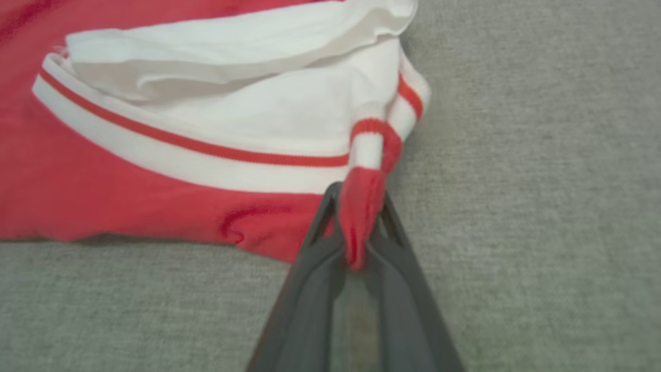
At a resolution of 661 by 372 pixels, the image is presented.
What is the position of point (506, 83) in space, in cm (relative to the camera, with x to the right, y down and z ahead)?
(6.2, -3.6, 11.8)

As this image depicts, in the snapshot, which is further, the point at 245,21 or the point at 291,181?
the point at 245,21

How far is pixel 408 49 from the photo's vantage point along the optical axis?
13.7 cm

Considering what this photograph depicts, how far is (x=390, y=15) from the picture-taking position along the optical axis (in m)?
0.12

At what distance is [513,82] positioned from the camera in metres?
0.12

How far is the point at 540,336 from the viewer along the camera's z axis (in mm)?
79

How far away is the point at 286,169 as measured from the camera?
0.353 ft

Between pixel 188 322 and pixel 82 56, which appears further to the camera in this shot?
pixel 82 56

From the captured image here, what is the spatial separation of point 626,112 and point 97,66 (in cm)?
17.6

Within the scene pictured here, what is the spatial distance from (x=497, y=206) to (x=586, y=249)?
0.080ft

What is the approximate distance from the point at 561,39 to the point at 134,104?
159 mm

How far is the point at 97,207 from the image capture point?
0.386 ft

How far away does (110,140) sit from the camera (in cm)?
12.4

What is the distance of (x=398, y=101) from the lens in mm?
106

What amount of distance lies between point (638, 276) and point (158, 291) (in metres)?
0.13

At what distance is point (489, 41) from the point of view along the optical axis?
130mm

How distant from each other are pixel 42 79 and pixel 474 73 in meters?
0.16

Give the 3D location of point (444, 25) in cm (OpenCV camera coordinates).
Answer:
(4.8, -6.7, 14.0)

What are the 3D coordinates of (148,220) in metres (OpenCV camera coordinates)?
(-0.056, 0.010, 0.111)

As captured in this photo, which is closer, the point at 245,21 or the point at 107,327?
the point at 107,327

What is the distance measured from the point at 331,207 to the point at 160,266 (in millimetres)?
58
